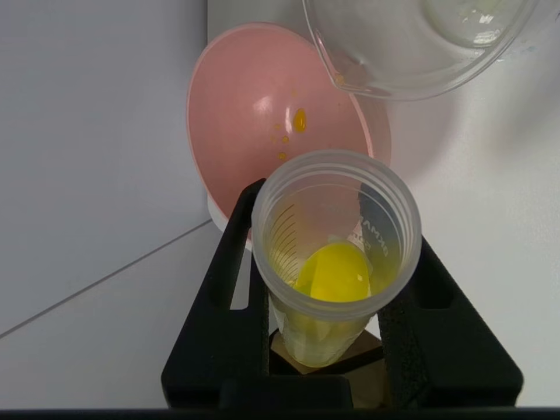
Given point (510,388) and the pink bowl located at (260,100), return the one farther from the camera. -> the pink bowl located at (260,100)
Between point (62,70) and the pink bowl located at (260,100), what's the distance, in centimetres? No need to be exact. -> 14 centimetres
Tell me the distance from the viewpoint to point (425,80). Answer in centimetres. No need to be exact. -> 23 centimetres
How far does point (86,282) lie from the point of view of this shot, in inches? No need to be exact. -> 13 inches
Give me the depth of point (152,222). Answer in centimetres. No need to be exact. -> 38 centimetres
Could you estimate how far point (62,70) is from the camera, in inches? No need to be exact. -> 10 inches
